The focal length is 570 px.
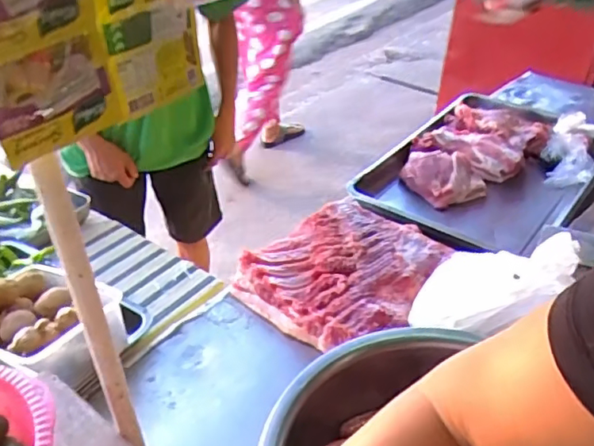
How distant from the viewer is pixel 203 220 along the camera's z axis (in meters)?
1.612

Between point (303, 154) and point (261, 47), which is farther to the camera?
point (303, 154)

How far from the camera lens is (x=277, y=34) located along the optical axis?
7.656 ft

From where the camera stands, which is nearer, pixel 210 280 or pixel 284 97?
pixel 210 280

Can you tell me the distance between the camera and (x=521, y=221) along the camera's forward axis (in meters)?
1.042

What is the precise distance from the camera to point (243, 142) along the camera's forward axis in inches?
94.31

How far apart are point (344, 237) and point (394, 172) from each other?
288 mm

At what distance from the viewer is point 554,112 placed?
1.531 meters

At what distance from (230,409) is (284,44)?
6.437 feet

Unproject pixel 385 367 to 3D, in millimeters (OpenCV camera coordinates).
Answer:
(105, 172, 680)

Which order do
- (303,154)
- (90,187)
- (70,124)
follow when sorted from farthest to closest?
1. (303,154)
2. (90,187)
3. (70,124)

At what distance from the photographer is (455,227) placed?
106.6 cm

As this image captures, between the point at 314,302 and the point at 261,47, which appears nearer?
the point at 314,302

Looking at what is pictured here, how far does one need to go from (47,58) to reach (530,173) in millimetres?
1041

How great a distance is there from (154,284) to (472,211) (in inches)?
24.25

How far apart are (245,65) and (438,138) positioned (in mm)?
1429

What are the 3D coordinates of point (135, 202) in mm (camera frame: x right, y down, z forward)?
(-407, -51, 1432)

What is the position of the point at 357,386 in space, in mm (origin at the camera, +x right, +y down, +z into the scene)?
(71, 193, 673)

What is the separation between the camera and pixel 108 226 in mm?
1150

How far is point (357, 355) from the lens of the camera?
2.228 feet

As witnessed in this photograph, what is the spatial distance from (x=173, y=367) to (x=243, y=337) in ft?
0.362

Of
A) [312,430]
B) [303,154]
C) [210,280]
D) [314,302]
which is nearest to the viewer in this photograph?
[312,430]

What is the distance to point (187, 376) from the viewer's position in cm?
81.1
